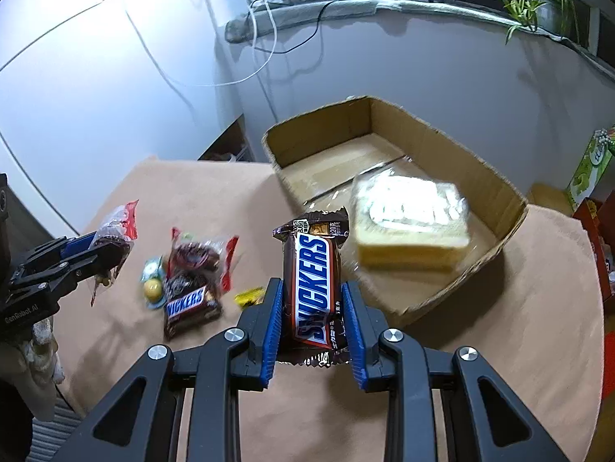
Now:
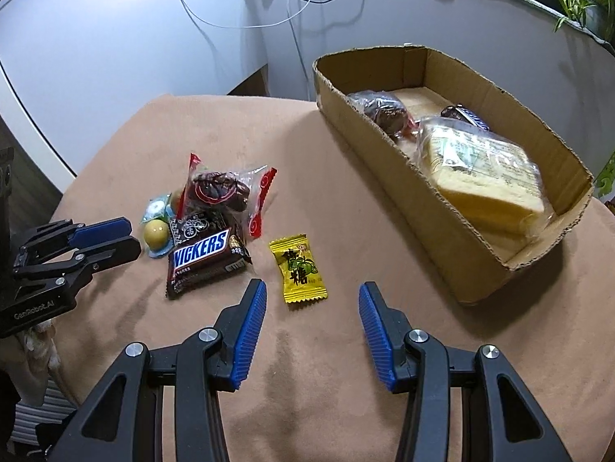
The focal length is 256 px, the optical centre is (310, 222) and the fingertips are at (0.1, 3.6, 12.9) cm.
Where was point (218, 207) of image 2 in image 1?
[196, 270]
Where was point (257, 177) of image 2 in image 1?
[224, 243]
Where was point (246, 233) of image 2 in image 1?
[218, 289]
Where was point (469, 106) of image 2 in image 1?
[409, 149]
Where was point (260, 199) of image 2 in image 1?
[227, 261]
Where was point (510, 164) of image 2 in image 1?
[432, 209]
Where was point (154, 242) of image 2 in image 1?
[152, 297]
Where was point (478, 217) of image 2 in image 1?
[401, 261]
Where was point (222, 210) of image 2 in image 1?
[199, 272]
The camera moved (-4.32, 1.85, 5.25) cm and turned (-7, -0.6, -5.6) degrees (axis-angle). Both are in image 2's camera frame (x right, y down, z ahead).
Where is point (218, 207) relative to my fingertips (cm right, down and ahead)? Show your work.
In image 1: (196, 270)
Lens distortion: too large to triangulate
Estimated depth ≈ 17.7 cm
Right of the camera ≈ -6.7 cm
Down from the camera ≈ -1.1 cm
Offset = (right, down, depth) − fingertips = (-6.7, -1.1, 17.7) − (0.1, 3.6, 12.9) = (-6.8, -4.7, 4.8) cm
Is that point where the fingertips would close? no
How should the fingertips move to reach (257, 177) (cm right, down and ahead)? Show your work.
In image 1: (224, 243)
Lens distortion: too large to triangulate
Estimated depth ≈ 20.7 cm
Right of the camera = (x − centre x) × depth / focal length = (257 − 310) × 20.7 / 256 = -4.3 cm
Down from the camera = (y − centre y) × depth / focal length = (177 − 222) × 20.7 / 256 = -3.6 cm
Offset = (right, down, depth) − fingertips = (-4.3, -3.6, 20.7) − (0.1, 3.6, 12.9) = (-4.4, -7.2, 7.8) cm
Is that point where the fingertips would close? no
